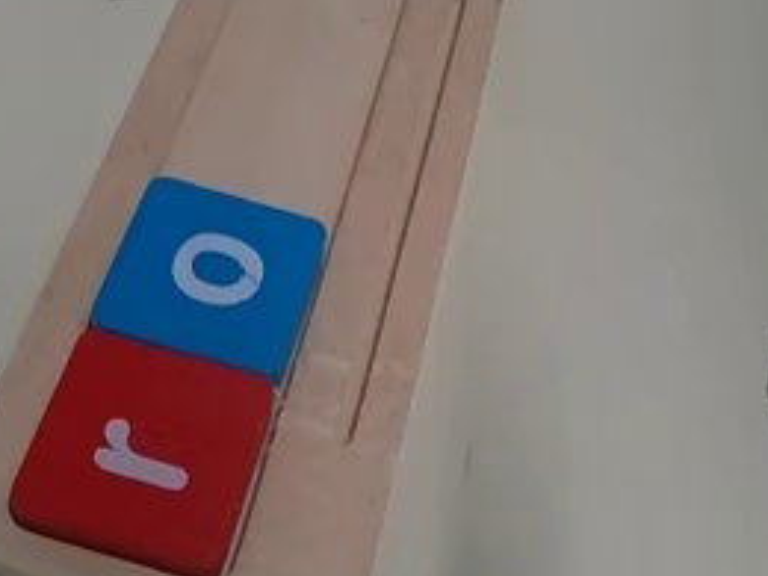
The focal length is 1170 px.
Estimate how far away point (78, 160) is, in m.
0.187
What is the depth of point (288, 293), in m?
0.161
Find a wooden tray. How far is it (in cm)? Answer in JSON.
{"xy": [376, 10], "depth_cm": 20.6}
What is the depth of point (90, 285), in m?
0.163
